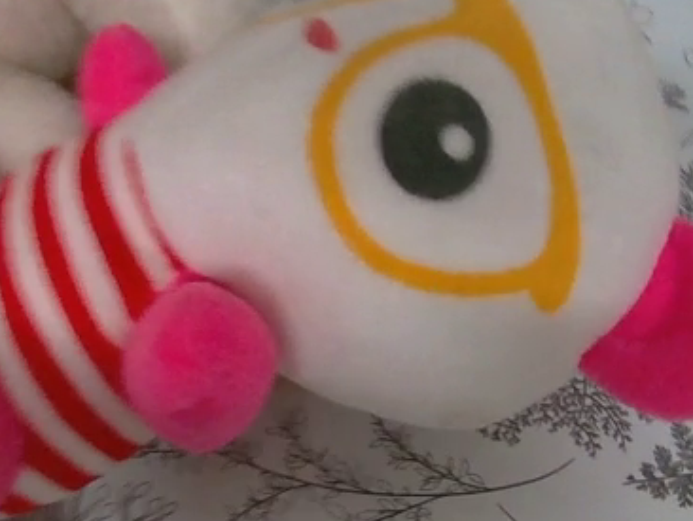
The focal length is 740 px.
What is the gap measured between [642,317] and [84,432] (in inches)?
4.54

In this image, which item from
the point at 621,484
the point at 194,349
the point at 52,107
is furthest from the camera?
the point at 52,107

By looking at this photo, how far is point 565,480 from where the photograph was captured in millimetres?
184

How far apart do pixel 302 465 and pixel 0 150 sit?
118mm

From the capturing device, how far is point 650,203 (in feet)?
0.48

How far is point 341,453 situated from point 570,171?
95mm

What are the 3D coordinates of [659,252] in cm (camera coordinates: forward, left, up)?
(15.2, -6.2, 0.1)

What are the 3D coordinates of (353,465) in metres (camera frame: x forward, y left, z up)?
(0.189, -0.002, -0.053)

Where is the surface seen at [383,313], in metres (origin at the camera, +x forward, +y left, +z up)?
(0.133, -0.006, -0.010)

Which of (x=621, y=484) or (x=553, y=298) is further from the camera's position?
(x=621, y=484)

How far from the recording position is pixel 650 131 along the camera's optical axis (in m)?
0.15

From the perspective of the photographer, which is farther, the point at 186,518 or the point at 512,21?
the point at 186,518

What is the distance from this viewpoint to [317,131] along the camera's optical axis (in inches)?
5.29

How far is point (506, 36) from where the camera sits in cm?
14.3

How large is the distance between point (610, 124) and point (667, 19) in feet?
0.46

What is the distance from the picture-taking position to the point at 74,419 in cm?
14.6

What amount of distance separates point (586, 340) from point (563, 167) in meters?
0.03

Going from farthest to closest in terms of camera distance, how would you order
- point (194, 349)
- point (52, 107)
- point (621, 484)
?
point (52, 107), point (621, 484), point (194, 349)

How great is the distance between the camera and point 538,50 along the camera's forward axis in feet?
0.47

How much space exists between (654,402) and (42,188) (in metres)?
0.13

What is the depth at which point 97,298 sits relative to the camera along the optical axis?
14.4cm

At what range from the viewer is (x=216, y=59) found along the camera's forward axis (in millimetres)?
154

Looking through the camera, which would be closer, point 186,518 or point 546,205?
point 546,205
